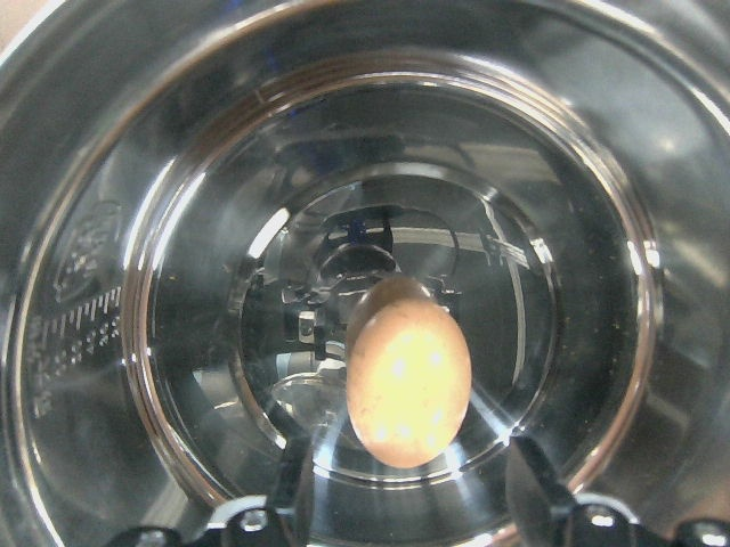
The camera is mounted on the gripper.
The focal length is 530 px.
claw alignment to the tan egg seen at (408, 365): left: 0 centimetres / up: 3 centimetres
